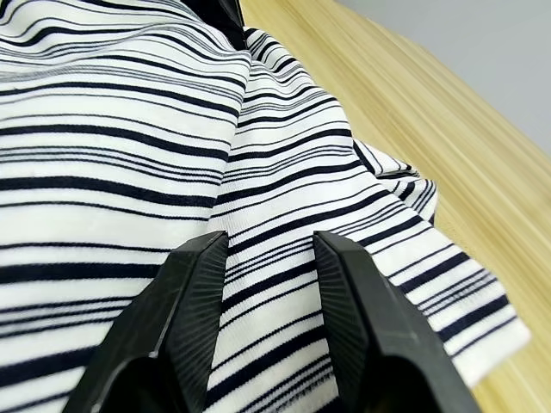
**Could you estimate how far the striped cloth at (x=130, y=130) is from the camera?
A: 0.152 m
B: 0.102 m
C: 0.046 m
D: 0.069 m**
B

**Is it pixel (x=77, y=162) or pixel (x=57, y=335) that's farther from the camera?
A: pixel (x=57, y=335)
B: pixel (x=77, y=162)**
B

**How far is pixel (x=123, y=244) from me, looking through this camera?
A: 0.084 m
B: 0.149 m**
A

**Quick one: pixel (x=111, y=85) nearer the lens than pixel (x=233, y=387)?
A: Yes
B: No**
B

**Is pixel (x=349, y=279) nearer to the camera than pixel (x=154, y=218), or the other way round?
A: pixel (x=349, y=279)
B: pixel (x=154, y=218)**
A

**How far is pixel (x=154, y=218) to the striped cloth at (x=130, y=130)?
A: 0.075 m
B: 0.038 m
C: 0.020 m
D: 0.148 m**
B

